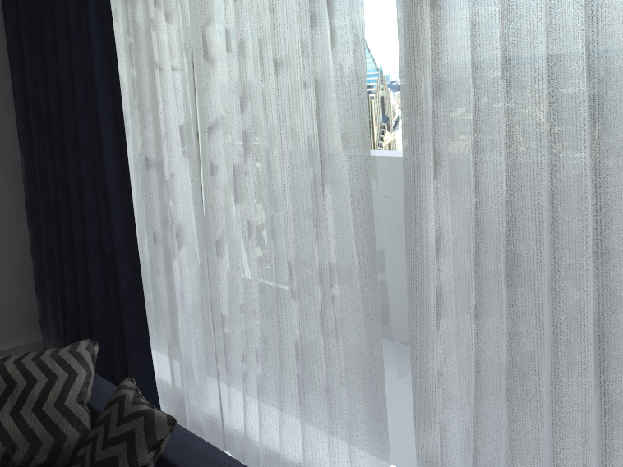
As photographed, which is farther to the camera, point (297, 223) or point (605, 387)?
point (297, 223)

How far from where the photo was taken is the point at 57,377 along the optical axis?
2.90 m

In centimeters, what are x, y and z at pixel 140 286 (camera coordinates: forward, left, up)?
(385, 90, -27)

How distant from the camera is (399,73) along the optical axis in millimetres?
2419

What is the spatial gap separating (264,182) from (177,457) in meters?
1.09

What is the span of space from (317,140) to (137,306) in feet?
5.70

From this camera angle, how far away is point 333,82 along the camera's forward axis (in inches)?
99.7

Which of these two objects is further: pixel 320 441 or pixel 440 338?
pixel 320 441

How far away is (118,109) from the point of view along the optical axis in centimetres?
369

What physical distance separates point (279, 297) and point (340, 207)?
56cm

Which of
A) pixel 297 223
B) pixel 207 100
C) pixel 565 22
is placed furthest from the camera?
pixel 207 100

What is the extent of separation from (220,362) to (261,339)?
0.43m

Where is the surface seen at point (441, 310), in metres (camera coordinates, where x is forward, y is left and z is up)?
(2.18, -0.39, -0.23)

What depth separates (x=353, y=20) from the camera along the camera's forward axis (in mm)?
2372

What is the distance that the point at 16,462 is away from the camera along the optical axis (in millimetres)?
2797

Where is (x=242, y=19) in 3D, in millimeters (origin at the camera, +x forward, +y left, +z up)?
(2813, 275, 847)

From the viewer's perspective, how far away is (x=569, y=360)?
6.40ft

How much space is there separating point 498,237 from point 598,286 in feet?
1.18

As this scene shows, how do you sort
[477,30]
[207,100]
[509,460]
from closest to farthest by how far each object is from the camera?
1. [477,30]
2. [509,460]
3. [207,100]

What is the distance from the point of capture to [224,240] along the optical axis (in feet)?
10.5

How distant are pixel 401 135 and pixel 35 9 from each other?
9.33ft

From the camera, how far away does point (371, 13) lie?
2467 mm

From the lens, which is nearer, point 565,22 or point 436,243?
point 565,22
